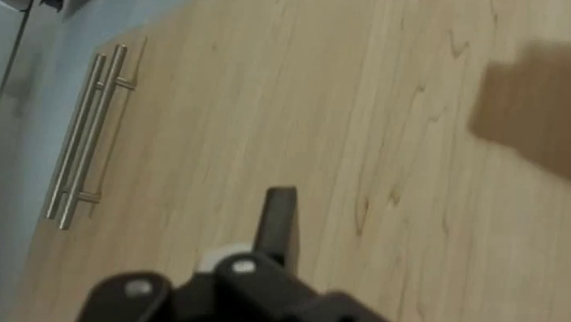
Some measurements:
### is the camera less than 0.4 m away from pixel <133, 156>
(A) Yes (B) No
B

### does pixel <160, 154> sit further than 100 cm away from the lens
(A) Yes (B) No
B

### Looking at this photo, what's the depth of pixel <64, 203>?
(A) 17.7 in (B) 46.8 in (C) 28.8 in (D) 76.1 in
C

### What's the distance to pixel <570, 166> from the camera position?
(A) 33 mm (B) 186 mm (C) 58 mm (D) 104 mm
B

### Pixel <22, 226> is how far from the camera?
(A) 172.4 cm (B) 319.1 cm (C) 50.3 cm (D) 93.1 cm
B

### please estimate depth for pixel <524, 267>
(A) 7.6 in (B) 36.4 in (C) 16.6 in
A

